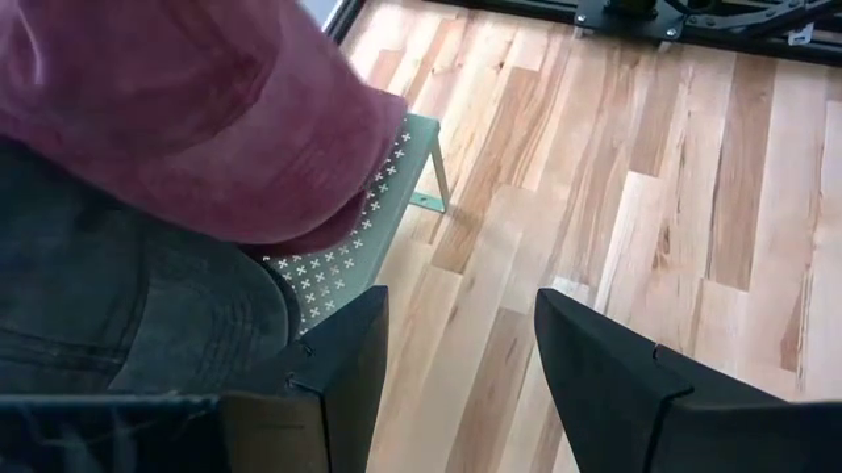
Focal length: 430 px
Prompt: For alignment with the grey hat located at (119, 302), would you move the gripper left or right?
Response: left

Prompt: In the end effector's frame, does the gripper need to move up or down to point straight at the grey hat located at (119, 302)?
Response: down

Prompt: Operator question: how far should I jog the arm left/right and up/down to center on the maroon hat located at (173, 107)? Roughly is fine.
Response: left by 5 inches, up by 2 inches

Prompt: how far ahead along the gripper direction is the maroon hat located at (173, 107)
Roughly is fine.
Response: 4 inches

